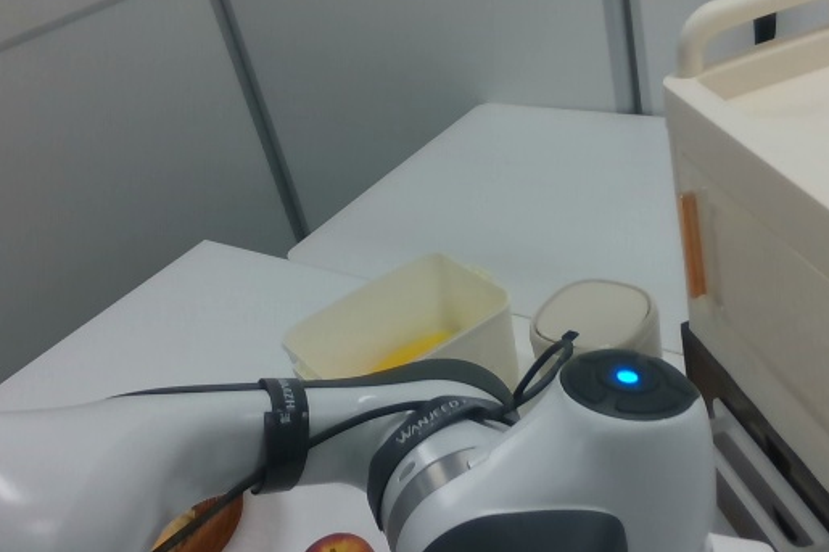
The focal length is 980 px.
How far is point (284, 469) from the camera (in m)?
0.55
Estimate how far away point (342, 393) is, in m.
0.56
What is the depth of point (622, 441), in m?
0.47
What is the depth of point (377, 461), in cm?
54.6
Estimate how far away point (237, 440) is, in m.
0.53
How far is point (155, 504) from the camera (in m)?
0.46
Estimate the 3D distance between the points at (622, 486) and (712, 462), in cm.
5.5
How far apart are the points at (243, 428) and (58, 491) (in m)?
0.13
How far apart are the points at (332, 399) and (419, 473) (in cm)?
7.5
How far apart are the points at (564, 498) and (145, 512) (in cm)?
19.7
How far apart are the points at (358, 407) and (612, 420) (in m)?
0.16
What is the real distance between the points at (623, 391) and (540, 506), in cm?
7.0
